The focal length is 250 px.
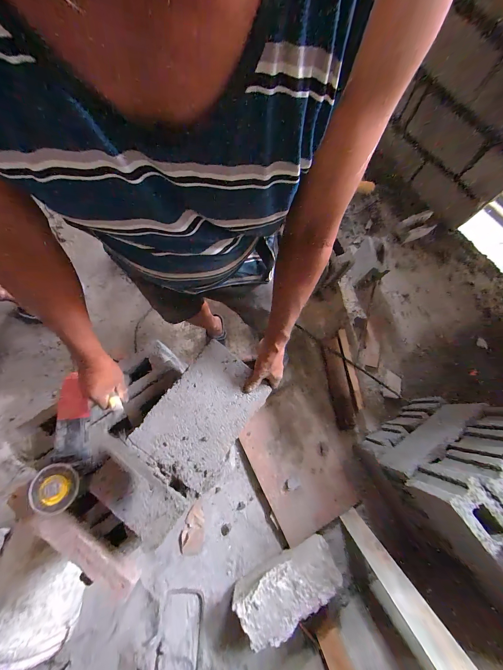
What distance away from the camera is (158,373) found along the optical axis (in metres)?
0.679

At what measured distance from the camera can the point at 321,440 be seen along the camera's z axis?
1.166 metres

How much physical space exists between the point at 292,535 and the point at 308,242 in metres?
1.196

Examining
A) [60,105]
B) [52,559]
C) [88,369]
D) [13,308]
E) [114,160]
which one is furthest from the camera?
[13,308]

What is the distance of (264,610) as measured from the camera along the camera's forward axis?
84.1 cm

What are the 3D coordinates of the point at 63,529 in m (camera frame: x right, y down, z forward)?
(-0.413, 0.428, 0.546)

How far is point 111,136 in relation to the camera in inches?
7.17

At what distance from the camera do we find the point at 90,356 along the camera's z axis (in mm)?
458

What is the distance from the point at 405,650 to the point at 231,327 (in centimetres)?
129.7

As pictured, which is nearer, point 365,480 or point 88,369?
point 88,369

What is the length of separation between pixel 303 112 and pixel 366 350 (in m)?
1.233

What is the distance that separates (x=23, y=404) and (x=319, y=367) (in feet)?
4.746

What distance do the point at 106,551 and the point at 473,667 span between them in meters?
0.833

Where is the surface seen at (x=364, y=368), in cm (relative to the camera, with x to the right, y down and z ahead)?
(56.8, 17.1, 124.6)

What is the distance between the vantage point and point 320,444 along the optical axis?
1161mm

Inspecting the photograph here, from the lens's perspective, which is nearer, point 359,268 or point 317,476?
point 317,476

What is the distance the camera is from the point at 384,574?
2.608 feet

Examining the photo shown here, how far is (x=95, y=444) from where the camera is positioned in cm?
59.9

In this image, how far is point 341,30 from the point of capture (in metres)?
0.154

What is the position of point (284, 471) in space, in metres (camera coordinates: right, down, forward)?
(0.148, 0.607, 1.102)

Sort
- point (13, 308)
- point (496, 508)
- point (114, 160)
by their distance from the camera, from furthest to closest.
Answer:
point (13, 308) → point (496, 508) → point (114, 160)

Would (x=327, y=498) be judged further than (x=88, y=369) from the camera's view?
Yes

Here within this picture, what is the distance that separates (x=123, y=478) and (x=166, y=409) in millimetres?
157
